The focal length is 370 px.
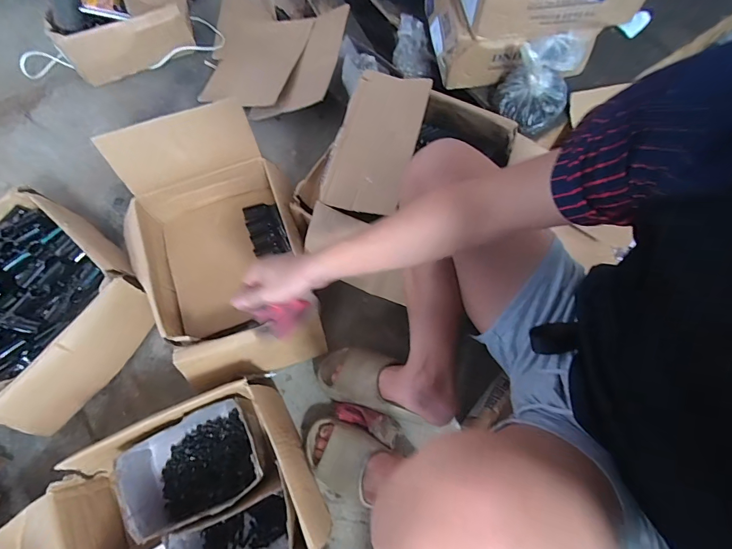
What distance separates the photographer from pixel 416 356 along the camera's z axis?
61.1cm

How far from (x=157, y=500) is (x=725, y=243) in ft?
2.867

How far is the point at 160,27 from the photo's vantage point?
99.7 centimetres

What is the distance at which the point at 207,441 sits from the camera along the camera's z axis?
0.695m

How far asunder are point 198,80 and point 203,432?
935mm

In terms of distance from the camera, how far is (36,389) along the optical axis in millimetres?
653

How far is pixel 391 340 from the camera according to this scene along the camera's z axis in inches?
31.52

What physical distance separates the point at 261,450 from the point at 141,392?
294 millimetres

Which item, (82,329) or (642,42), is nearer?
(82,329)

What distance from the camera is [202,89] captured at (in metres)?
1.053

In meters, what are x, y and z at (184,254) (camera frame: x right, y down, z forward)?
(-0.384, -0.043, 0.793)

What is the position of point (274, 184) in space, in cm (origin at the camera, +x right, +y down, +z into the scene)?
(-18.9, -18.7, 77.8)

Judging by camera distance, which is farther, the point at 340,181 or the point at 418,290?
the point at 340,181

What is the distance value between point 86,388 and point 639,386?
2.958ft

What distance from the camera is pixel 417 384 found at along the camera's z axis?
0.619 m

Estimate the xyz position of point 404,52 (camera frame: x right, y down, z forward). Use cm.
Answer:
(9.2, -52.9, 89.3)

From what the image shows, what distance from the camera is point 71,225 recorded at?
75.6 cm

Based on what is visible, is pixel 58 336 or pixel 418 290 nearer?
pixel 418 290

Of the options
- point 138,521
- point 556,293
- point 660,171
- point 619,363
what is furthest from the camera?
point 138,521

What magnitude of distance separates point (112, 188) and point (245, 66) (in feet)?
1.659

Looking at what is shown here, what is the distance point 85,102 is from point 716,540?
1429mm

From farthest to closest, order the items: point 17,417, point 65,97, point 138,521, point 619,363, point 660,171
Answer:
point 65,97 > point 17,417 > point 138,521 > point 619,363 > point 660,171

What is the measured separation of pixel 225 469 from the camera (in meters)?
0.672
